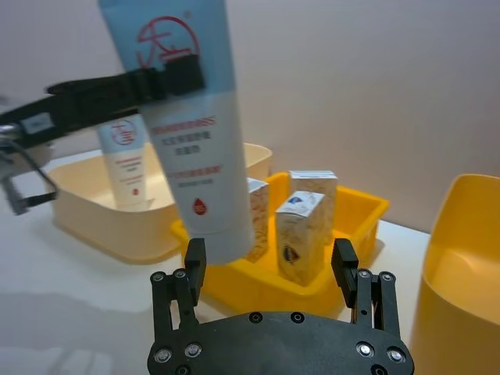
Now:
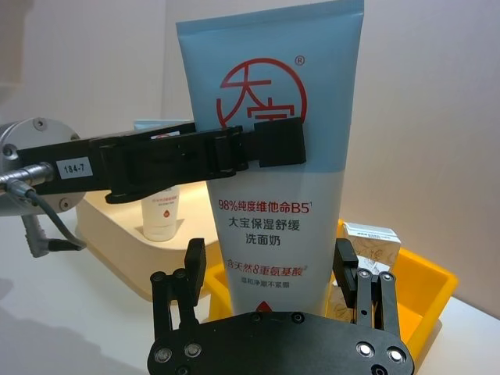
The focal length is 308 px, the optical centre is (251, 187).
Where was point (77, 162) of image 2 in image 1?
[40, 117]
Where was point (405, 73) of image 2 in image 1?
[326, 36]
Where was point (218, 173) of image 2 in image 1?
[142, 100]
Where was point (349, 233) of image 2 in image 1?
[293, 177]
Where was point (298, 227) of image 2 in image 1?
[209, 136]
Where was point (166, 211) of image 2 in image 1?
[134, 189]
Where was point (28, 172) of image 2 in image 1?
[3, 129]
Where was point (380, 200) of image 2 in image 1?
[325, 153]
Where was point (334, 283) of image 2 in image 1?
[277, 211]
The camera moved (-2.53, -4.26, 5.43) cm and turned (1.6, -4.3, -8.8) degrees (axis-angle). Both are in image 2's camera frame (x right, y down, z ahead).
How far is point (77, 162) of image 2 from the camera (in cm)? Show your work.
Match in image 1: (40, 117)
Lens distortion: small
Corrected for the turn = (40, 117) rotated by (-1.6, 4.3, 8.8) degrees = (85, 101)
Shift in y = 101 - 162 = -61 px
Pixels from centre = 101 - 187 = -86 px
Depth = (focal length · move down - pixels from centre · move ahead) / shift = (308 · (-4.26) - (-86) · 5.43) / (-61) = (-1312.08 - (-466.98)) / (-61) = -845.1 / (-61) = 13.9 cm
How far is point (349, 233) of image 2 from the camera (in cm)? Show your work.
Match in image 1: (293, 177)
Lens distortion: small
Corrected for the turn = (293, 177) rotated by (-1.6, 4.3, 8.8) degrees = (317, 194)
Shift in y = 194 - 233 = -39 px
Pixels from centre = 194 - 187 = 7 px
Depth = (focal length · move down - pixels from centre · move ahead) / shift = (308 · (-4.26) - 7 · 5.43) / (-39) = (-1312.08 - 38.01) / (-39) = -1350.09 / (-39) = 34.6 cm
